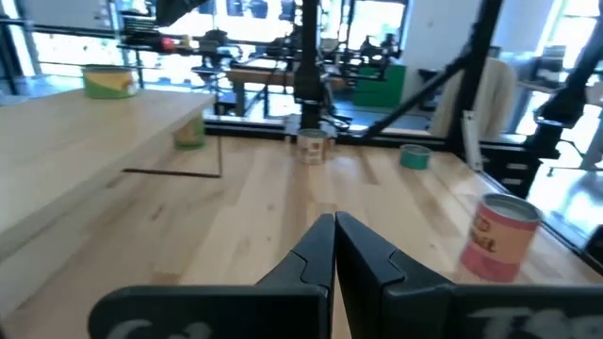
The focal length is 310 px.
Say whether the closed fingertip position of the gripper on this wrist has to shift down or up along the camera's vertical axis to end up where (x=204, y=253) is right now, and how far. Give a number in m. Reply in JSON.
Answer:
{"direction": "down", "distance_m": 0.078}

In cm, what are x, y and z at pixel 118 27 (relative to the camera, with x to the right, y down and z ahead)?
(-220.4, -171.2, 356.8)

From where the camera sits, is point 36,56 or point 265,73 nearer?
point 265,73

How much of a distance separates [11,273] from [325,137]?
19.78 inches

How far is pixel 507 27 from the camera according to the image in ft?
11.814

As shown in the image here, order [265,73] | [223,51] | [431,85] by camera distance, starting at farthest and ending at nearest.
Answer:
[223,51]
[265,73]
[431,85]

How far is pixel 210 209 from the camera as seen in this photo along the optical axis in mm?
452

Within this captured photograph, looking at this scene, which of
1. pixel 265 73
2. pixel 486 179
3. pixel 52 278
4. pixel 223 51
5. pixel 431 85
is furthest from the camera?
pixel 223 51

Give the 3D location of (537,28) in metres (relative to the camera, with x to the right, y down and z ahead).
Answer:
(2.757, -1.701, 3.567)

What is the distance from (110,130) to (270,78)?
66.21 inches

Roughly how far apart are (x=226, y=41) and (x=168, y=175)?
10.821 feet

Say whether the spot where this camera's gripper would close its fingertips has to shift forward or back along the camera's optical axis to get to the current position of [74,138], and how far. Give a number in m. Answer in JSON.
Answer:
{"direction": "forward", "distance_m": 0.154}

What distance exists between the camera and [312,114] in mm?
742

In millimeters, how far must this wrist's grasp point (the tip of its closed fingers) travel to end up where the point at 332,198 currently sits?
408

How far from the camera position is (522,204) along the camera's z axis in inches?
14.05

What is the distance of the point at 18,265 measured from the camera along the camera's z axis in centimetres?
32.2

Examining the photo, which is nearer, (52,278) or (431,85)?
(52,278)

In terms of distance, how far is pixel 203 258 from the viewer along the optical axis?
1.163ft

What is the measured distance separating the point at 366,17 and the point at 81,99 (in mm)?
3944

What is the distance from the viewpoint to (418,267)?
6.6 cm

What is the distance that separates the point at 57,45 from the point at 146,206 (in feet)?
14.939

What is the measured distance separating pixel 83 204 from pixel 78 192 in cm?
29.8

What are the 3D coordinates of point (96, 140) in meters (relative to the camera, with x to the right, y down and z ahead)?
(-0.184, -0.028, 0.267)

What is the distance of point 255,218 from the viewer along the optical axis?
1.443 ft

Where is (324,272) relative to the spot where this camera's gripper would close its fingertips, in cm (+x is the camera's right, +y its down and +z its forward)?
(-0.6, 0.2, -4.5)

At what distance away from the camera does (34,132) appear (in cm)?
27.1

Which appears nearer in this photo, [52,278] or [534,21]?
[52,278]
